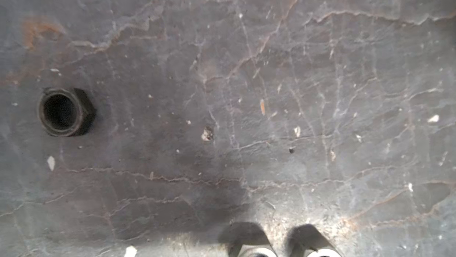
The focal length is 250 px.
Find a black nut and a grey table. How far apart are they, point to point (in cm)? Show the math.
Black nut: pixel (65, 113), depth ≈ 12.0 cm
Grey table: pixel (235, 54), depth ≈ 11.9 cm
Difference in the image plane ≈ 8.7 cm
Depth difference = 12.0 - 11.9 = 0.1 cm
Total distance = √(difference in the image plane² + depth difference²) = √(8.7² + 0.1²) = 8.7 cm
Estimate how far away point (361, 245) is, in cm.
13.6
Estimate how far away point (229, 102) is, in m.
0.12
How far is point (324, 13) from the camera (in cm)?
11.8
